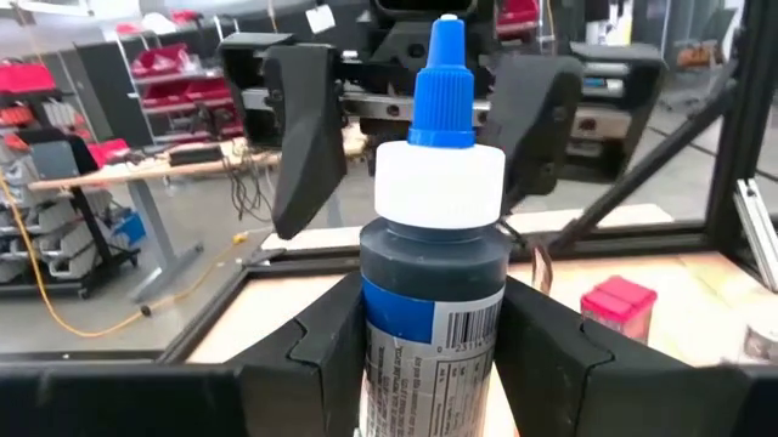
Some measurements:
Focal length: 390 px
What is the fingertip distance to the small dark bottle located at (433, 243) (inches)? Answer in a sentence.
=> I estimate 1.2 inches.
